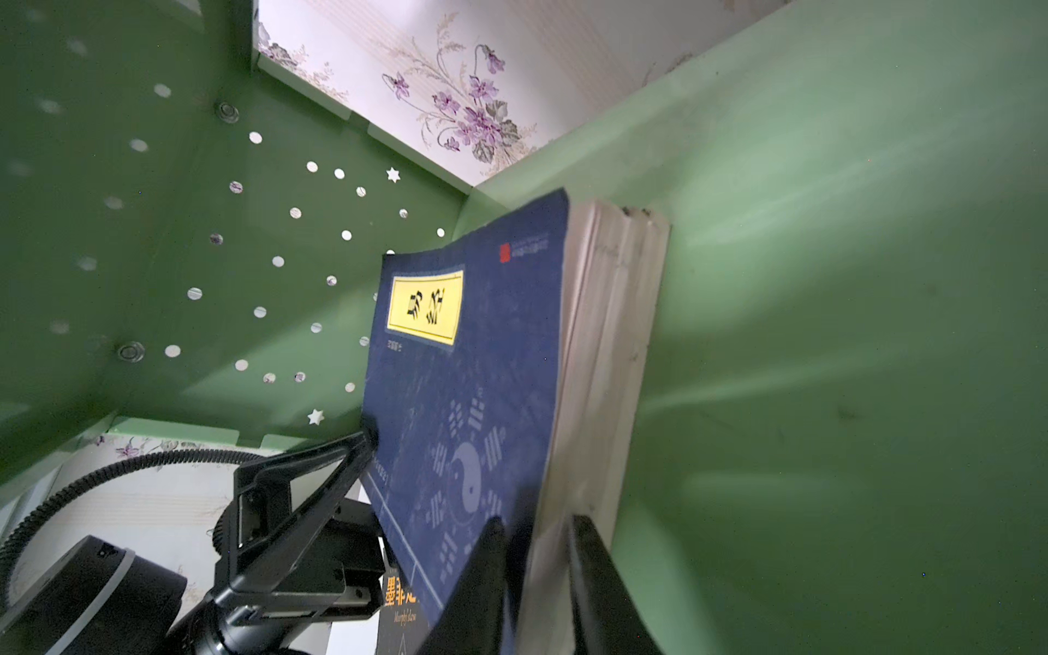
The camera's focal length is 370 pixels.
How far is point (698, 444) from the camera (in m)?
0.101
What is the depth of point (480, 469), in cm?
11.5
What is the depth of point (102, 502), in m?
0.509
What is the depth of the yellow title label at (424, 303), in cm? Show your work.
Physical size ≈ 3.0 cm
Opposite edges: (420, 337), (429, 275)
Size in the image = √((429 - 420)² + (337 - 275)²) = 63 px
Depth = focal length × physical size / size in the image = 370 × 3.0 / 63 = 17.6 cm
